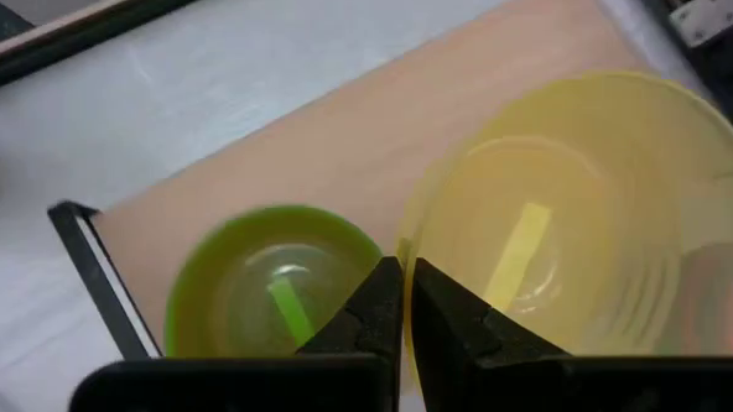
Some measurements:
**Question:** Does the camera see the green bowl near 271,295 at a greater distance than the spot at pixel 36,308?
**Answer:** nope

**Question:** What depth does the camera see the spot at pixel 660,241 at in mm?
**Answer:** 140

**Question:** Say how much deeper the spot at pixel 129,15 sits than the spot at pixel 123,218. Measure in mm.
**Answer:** 174

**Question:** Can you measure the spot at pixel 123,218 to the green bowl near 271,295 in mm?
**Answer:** 109

